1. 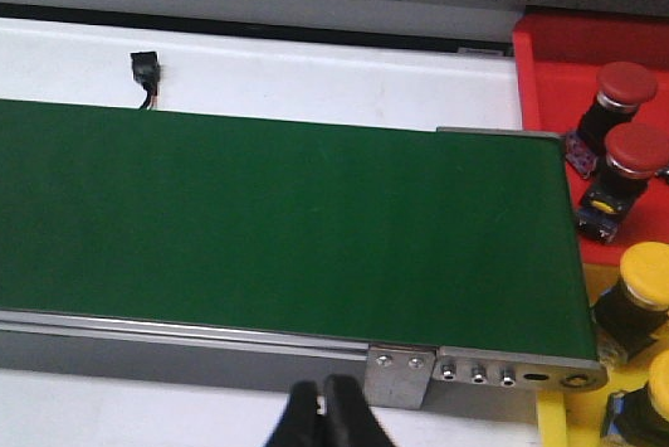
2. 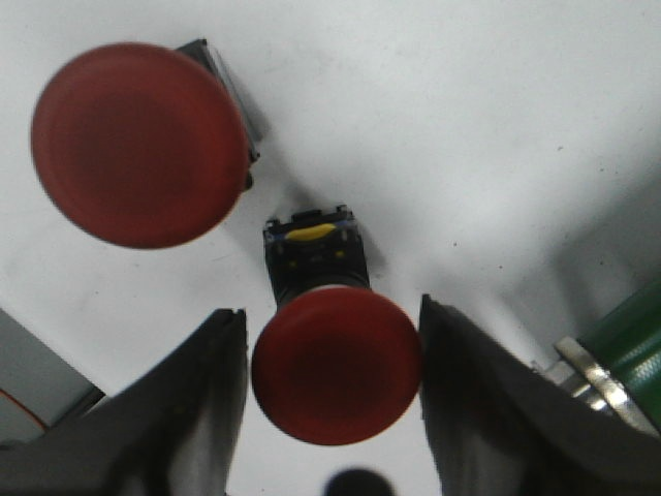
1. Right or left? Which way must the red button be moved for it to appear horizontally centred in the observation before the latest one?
Left.
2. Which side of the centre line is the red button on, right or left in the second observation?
Left.
